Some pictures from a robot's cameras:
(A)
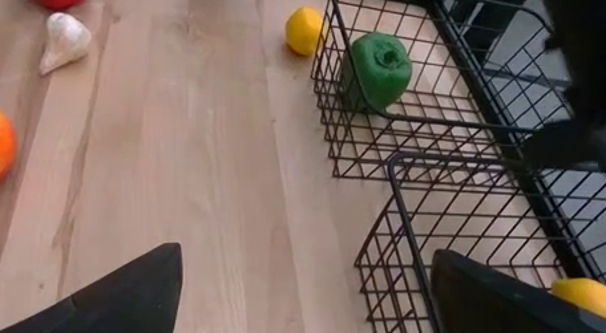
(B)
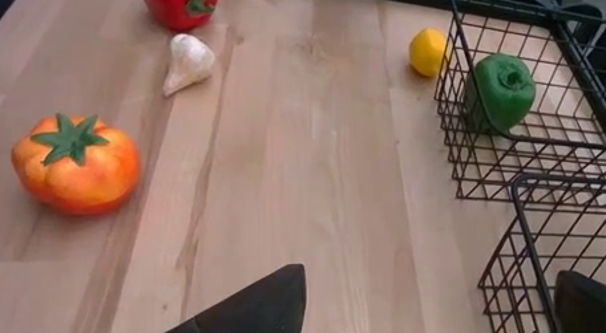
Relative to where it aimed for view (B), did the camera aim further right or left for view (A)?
right
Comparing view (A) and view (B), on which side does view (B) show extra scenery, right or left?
left
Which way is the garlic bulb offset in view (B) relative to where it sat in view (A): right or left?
right
